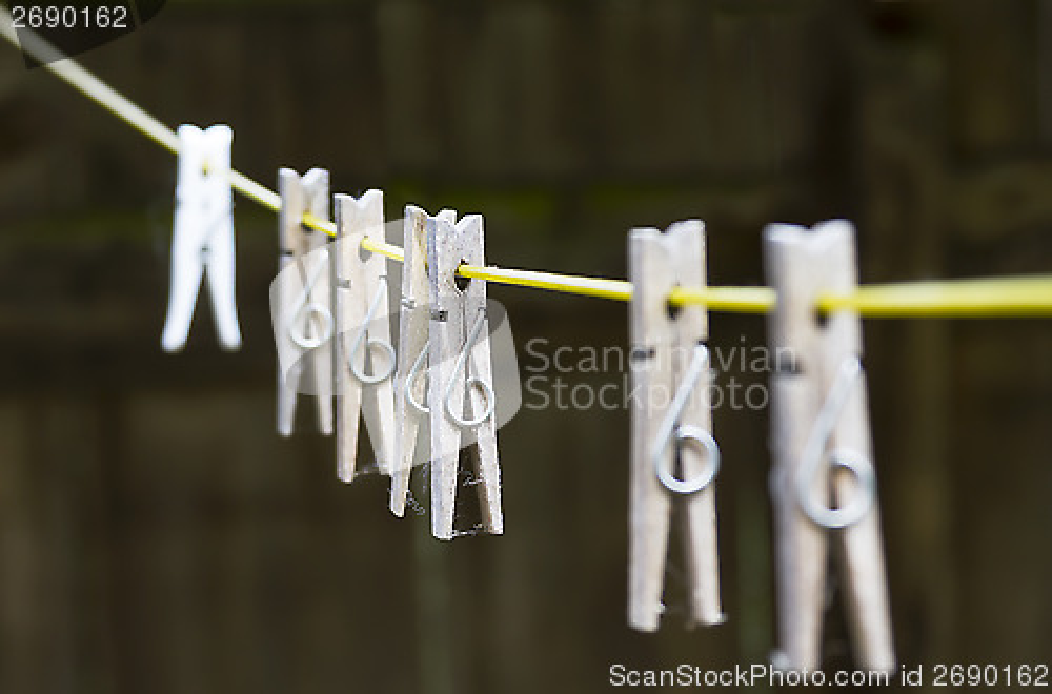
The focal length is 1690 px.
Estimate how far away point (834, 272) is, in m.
0.273
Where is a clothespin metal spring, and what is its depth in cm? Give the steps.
Position in the image: (836, 459)
Opposite edges: (834, 528), (844, 360)
Apparent size = √((844 - 834)² + (528 - 360)²) = 168 px
True size ≈ 2.7 cm
Distance from the camera = focal length · true size / apparent size = 1690 · 2.7 / 168 = 27.2 cm
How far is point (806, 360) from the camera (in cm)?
27.3
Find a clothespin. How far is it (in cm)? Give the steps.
Position in the image: (823, 448)
Opposite edges: (806, 230), (861, 667)
Apparent size = √((861 - 806)² + (667 - 230)²) = 440 px
True size ≈ 7.1 cm
Distance from the camera = focal length · true size / apparent size = 1690 · 7.1 / 440 = 27.3 cm
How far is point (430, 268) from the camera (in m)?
0.344
